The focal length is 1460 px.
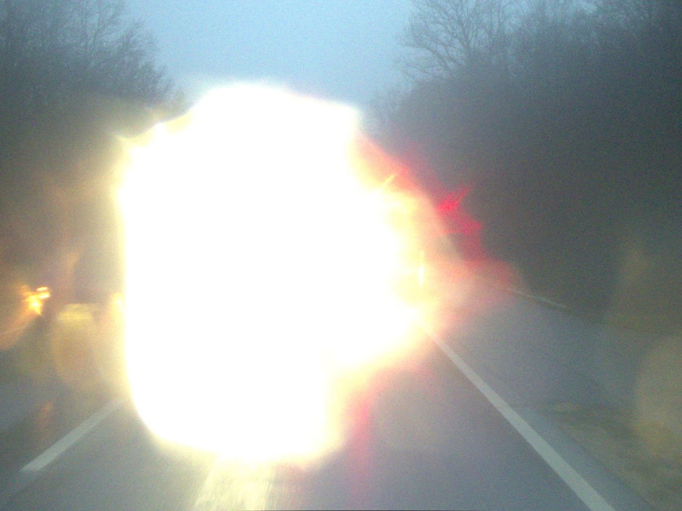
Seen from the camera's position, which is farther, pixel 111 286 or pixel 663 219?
pixel 111 286

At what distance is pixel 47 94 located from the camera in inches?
1871

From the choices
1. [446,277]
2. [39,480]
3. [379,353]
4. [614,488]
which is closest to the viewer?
[614,488]

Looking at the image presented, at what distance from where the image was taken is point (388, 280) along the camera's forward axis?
24399mm

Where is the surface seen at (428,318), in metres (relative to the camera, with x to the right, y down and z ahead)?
(1.46, 1.05, 24.37)

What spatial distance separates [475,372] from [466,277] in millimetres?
22725

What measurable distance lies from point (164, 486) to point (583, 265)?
149 feet

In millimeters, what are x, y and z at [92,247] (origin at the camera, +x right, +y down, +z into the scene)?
(-3760, -125, 22095)

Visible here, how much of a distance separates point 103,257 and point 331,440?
5017 millimetres

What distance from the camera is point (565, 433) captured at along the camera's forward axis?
419 inches

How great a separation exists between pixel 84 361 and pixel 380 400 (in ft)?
16.9

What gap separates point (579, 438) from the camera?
11.6 m

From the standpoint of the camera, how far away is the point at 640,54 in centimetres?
3937

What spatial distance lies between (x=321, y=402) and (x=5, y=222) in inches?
925

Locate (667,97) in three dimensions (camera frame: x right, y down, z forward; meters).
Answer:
(8.97, -4.32, 40.04)

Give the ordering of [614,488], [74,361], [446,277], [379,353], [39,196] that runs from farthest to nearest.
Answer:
[39,196] → [446,277] → [379,353] → [74,361] → [614,488]

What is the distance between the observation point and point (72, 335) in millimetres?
21937

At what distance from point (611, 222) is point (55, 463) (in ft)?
131

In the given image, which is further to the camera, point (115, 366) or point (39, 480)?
point (115, 366)

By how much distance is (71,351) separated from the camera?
2193 centimetres

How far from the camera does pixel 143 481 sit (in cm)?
908

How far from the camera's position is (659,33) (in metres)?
34.2
